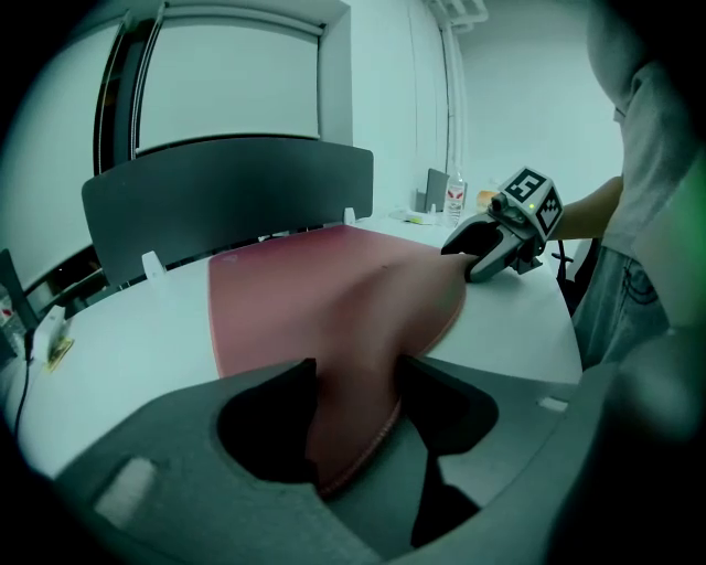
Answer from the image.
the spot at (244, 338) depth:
12 cm
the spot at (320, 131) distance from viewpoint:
57 cm
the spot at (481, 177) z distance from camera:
110 cm
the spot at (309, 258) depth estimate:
22 cm
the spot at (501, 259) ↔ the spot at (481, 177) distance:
156 cm
